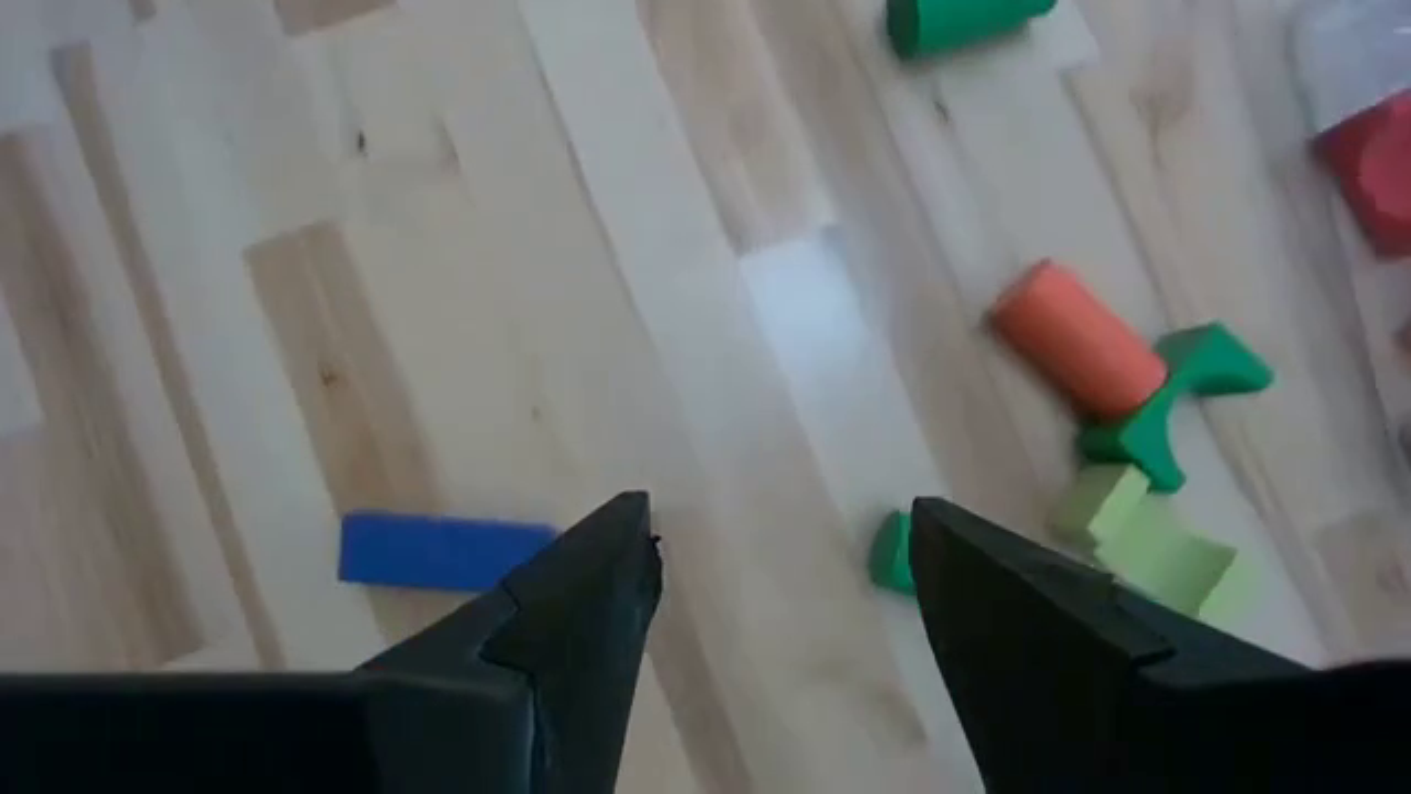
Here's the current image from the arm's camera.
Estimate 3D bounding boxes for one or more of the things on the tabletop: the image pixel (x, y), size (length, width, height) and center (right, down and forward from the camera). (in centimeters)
1. small green block: [1209, 360], [6.5, 3.4, 3.0], [17.2, 0.5, 26.7] cm
2. orange cylinder block: [1103, 367], [6.3, 3.0, 2.9], [13.6, -2.0, 26.8] cm

